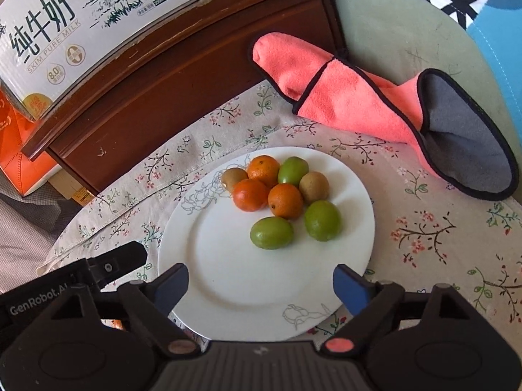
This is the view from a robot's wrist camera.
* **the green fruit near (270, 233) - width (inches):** 1.4
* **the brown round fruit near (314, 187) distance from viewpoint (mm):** 223
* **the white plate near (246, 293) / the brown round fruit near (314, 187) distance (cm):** 10.4
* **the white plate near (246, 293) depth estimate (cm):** 21.2
